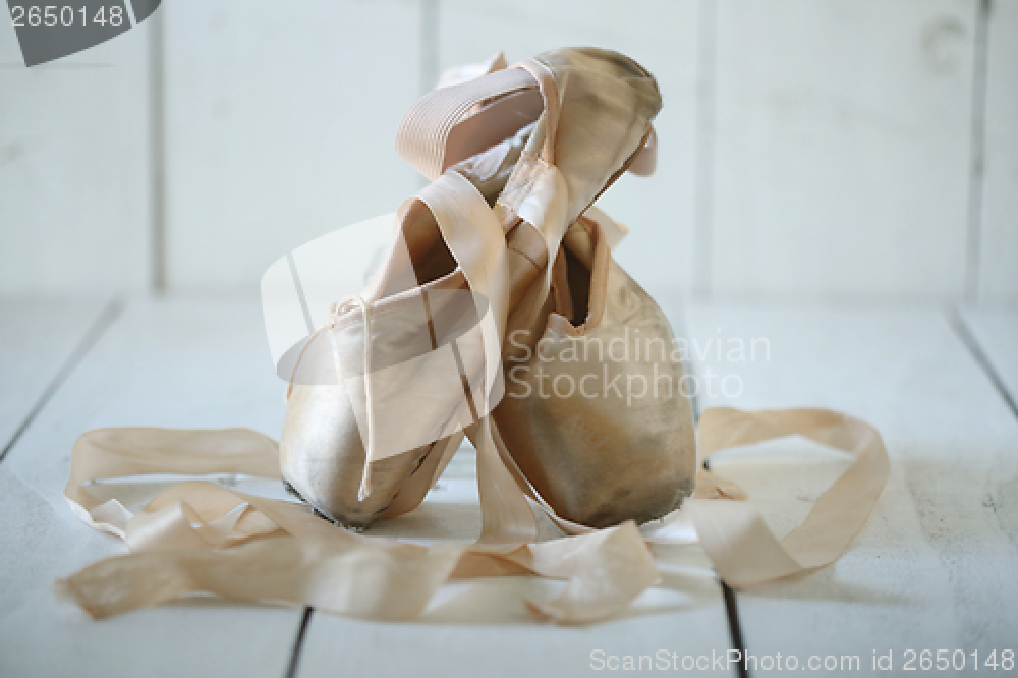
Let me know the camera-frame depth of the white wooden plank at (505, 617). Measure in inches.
19.5 inches.
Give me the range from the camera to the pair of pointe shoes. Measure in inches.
21.7 inches.
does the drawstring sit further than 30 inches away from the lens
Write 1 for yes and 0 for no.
0
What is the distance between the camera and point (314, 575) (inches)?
20.0 inches.
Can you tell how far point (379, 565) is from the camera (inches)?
20.0 inches.
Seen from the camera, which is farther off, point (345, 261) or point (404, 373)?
Point (345, 261).
